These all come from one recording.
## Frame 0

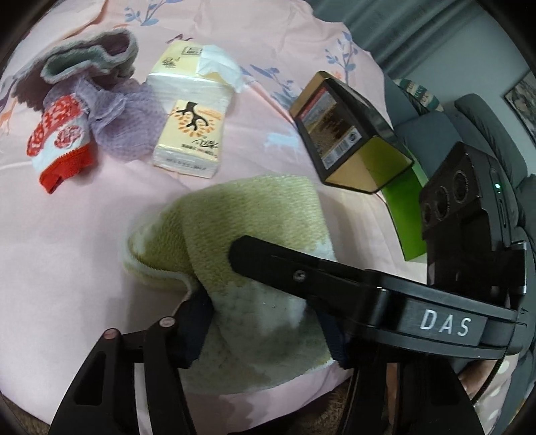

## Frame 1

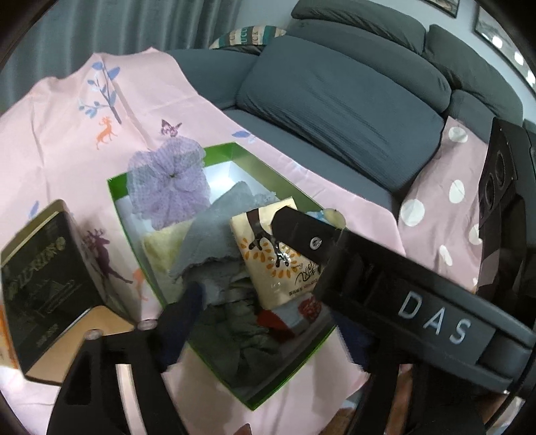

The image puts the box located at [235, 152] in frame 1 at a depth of 0.309 meters.
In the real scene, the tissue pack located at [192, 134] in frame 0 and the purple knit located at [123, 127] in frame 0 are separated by 0.055 meters, point to point.
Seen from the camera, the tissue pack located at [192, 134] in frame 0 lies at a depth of 0.141 meters.
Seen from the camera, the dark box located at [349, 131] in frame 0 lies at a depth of 0.190 meters.
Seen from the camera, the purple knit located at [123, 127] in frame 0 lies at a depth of 0.107 meters.
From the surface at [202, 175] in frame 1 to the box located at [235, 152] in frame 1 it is 0.077 meters.
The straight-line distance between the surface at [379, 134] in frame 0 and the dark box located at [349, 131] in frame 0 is 0.035 meters.
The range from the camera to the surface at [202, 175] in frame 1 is 0.261 meters.
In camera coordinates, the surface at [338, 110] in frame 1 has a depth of 0.486 meters.
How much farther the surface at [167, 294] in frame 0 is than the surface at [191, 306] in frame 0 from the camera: 0.028 meters.
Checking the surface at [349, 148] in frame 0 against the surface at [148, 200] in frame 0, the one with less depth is the surface at [148, 200] in frame 0.
